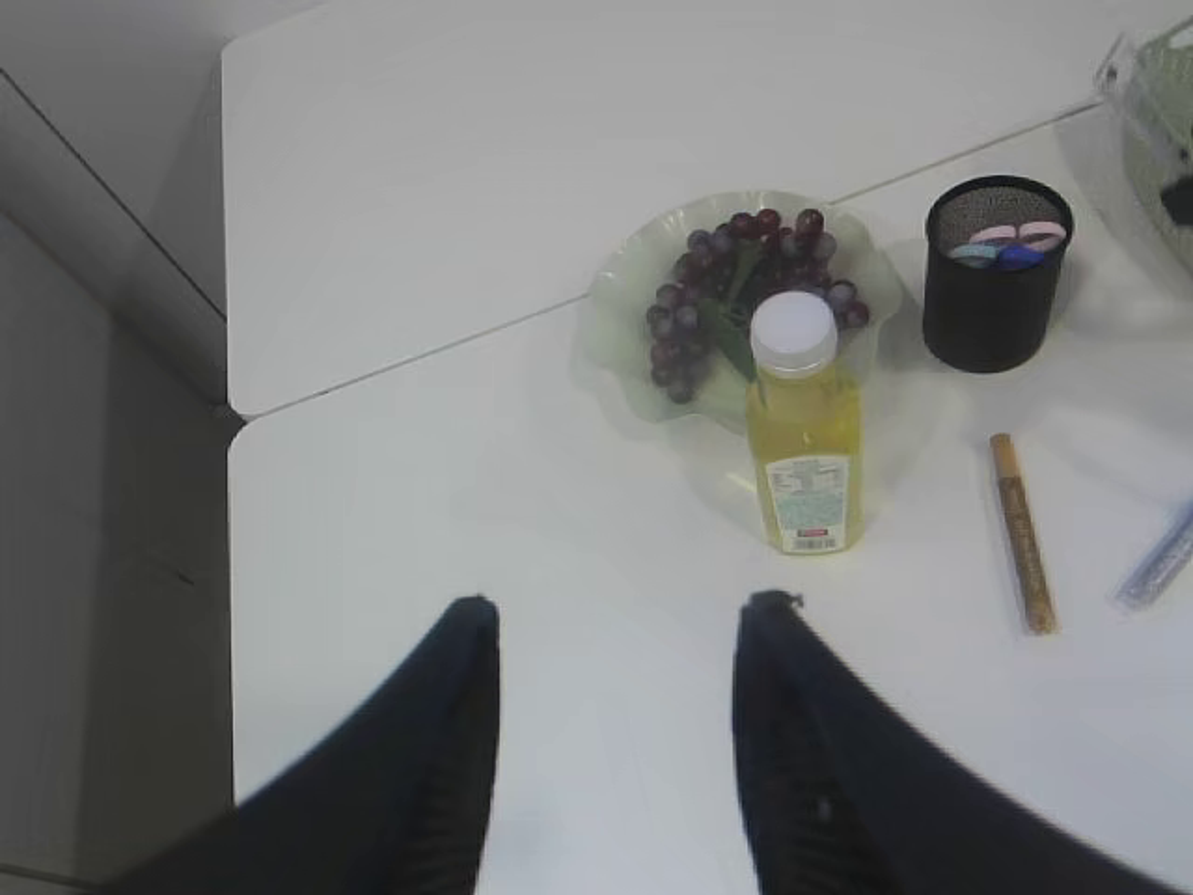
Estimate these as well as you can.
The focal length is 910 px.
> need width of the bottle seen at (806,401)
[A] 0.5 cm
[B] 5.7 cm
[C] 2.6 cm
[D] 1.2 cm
B
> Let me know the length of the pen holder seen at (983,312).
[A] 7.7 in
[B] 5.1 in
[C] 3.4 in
B
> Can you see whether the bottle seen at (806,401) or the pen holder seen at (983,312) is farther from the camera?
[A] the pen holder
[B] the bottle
A
